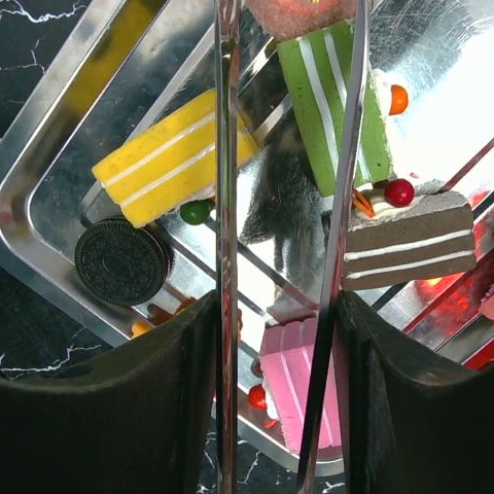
1. Would you need to subtract from the silver tray at (x=483, y=64)'s x-coordinate to reach the centre's x?
Yes.
2. Which way, right or left, should the robot turn its wrist to bring the dark round cookie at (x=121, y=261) to the middle of the picture?
Left.
